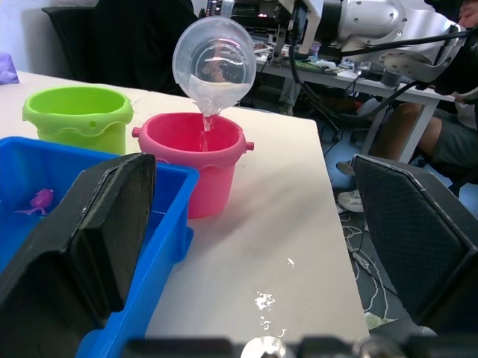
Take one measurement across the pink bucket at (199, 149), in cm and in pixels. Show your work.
Real span ≈ 11.3 cm
Opposite edges: (173, 113), (230, 193)
Span in pixels = √((230 - 173)² + (193 - 113)²) = 98 px
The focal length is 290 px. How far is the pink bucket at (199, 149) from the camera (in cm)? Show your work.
Depth = focal length · real span / span in pixels = 290 · 11.3 / 98 = 33.4 cm
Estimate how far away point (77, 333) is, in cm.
6.2
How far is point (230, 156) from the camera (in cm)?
28.6
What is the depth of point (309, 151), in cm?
51.7
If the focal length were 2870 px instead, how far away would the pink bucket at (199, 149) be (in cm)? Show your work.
Depth = focal length · real span / span in pixels = 2870 · 11.3 / 98 = 330.9 cm
